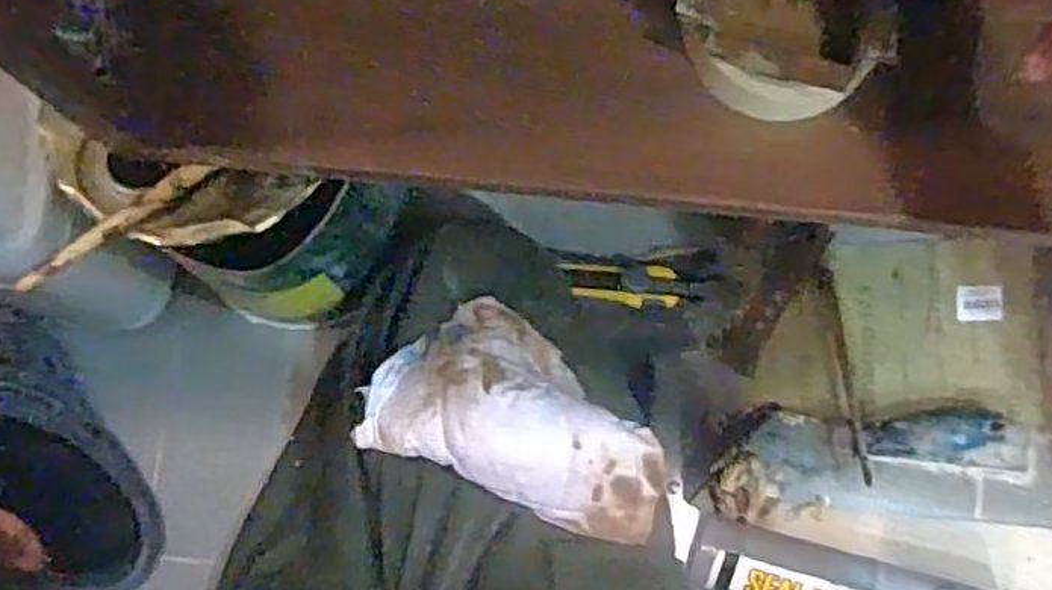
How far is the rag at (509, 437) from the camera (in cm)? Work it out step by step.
Edges: (373, 374), (667, 490)
True span parallel to the image plane ≈ 17.8 cm
Span in the image = √((667 − 373)² + (490 − 374)²) = 316 px
Focal length ≈ 920 px
Distance from the camera = focal length × true span ÷ span in the image = 920 × 17.8 ÷ 316 = 51.8 cm
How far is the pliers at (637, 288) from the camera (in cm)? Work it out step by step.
Edges: (565, 278), (718, 279)
True span parallel to the image plane ≈ 10.9 cm
Span in the image = √((718 − 565)² + (279 − 278)²) = 153 px
Distance from the camera = focal length × true span ÷ span in the image = 920 × 10.9 ÷ 153 = 65.5 cm
